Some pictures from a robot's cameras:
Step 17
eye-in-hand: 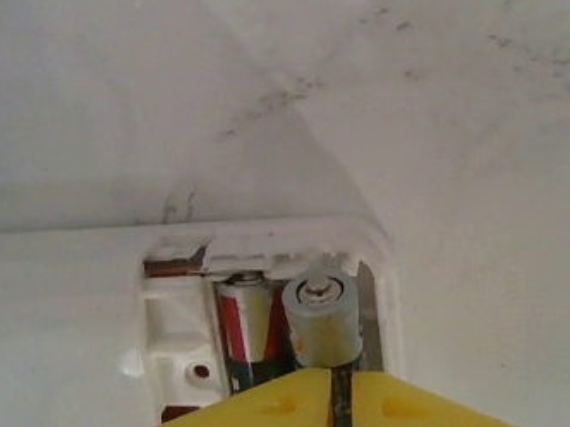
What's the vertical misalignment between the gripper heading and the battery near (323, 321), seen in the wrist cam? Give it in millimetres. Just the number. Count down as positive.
-14
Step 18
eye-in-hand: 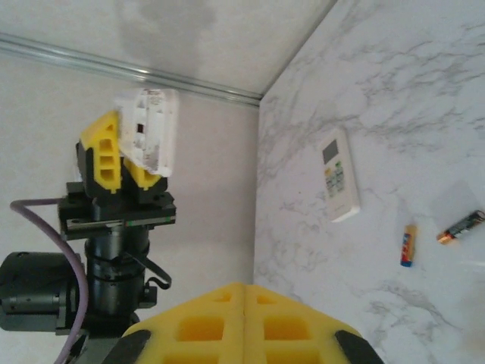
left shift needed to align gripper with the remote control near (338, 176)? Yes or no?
No.
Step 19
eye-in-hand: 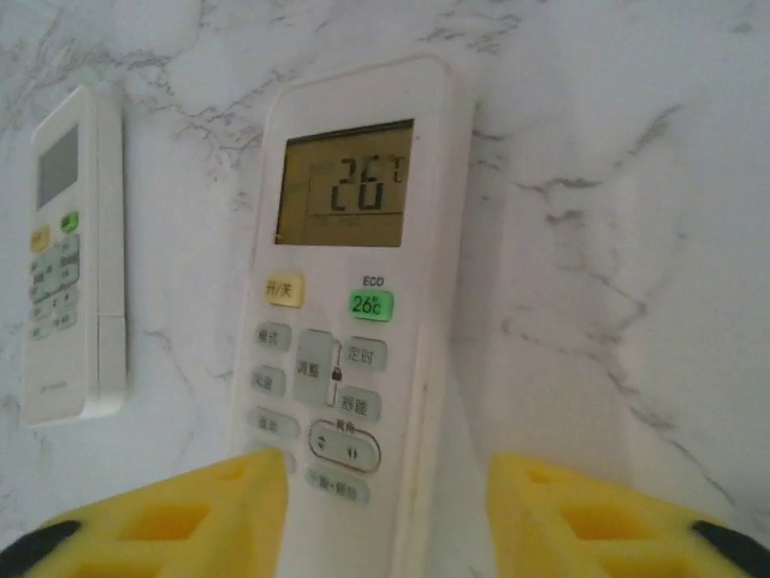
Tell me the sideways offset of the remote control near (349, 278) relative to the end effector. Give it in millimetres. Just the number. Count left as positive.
9
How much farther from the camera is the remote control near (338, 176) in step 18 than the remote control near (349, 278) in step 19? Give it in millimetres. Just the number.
315
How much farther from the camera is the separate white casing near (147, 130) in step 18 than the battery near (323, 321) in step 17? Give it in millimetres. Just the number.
99
